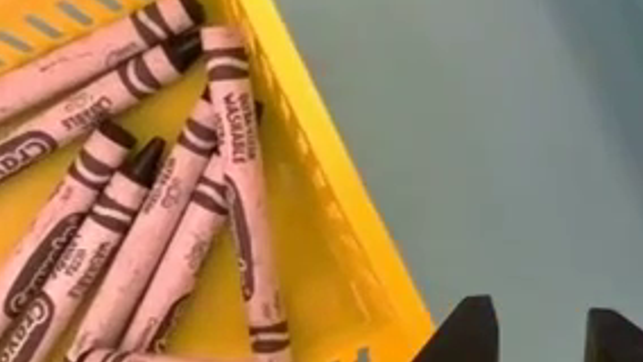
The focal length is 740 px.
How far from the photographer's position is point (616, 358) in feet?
0.260

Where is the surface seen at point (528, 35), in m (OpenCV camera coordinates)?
(0.050, -0.035, 0.173)

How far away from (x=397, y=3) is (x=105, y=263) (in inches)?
3.52

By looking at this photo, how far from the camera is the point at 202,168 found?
172 millimetres

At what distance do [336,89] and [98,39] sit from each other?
5.2 cm

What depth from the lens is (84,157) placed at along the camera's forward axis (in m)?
0.174

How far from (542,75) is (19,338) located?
0.133 m

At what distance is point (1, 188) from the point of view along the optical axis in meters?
0.183

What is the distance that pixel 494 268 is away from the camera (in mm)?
175

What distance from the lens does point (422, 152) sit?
177 mm

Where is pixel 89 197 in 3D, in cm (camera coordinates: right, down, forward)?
(-4.9, 0.4, 17.5)

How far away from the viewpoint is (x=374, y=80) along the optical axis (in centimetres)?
17.8

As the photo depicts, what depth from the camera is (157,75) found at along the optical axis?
17.1cm

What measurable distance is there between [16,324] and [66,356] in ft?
0.043

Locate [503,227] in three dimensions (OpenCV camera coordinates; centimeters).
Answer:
(4.4, 1.1, 17.5)

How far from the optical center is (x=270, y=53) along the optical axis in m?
0.119
